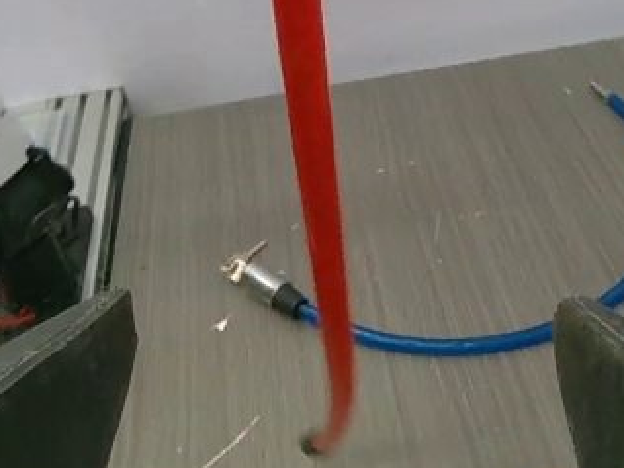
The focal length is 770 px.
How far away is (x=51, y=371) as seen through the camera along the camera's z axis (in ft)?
0.37

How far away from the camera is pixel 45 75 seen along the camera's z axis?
2.955ft

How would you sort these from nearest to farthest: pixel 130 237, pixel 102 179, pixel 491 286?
pixel 491 286, pixel 130 237, pixel 102 179

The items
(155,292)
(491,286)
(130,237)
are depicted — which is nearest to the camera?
(491,286)

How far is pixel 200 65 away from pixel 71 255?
12.51 inches

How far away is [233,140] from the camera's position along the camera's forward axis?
0.82m

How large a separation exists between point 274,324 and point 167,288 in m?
0.11

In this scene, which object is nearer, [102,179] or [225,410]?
[225,410]

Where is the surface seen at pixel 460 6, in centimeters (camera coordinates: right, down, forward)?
(17.3, -26.3, 87.8)

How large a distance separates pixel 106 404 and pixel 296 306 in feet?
1.58

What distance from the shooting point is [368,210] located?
70.7 centimetres

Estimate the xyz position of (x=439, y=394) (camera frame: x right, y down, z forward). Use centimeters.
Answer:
(9.3, 11.6, 55.7)

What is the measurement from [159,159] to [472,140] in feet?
1.06

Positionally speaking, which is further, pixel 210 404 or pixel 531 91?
pixel 531 91

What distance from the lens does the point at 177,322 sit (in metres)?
0.65

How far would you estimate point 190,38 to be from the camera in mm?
881

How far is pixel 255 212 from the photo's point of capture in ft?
2.39

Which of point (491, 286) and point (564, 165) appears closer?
point (491, 286)

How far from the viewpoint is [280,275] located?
665 mm

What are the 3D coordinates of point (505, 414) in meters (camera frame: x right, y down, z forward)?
(0.136, 0.126, 0.536)

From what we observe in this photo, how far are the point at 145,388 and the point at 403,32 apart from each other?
51.7 cm

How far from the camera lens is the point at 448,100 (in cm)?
81.2

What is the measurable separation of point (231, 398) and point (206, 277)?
5.19 inches
